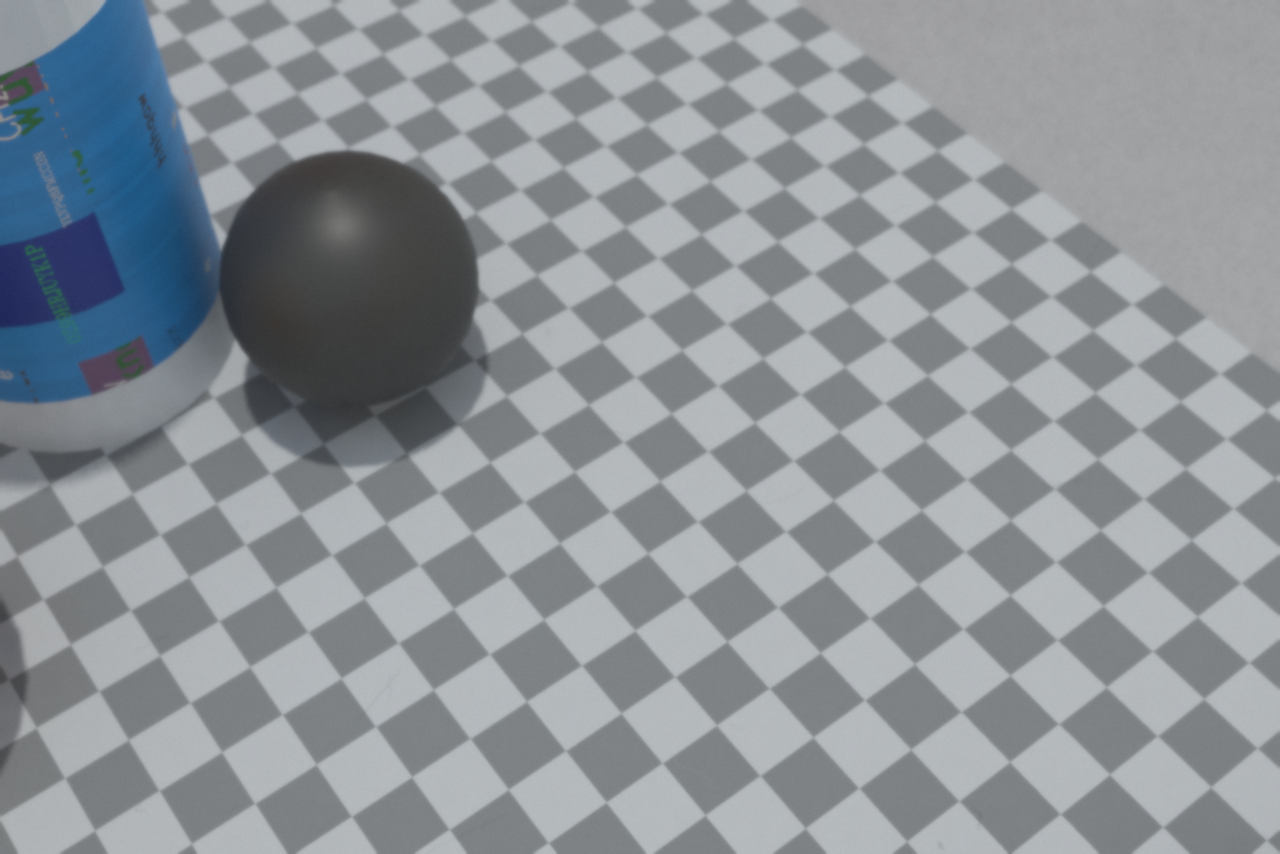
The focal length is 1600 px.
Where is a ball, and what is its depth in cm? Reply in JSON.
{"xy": [349, 278], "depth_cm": 27.3}
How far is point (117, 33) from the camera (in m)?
0.252
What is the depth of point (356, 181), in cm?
27.9
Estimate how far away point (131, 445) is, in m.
0.304
